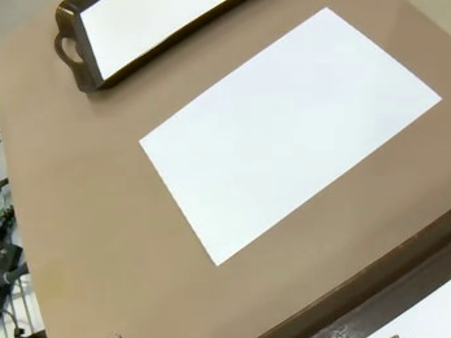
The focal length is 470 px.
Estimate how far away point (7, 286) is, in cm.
72.0
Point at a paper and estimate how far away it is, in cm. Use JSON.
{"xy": [322, 99], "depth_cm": 52.0}
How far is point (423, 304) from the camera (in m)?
0.393
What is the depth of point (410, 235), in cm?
42.8
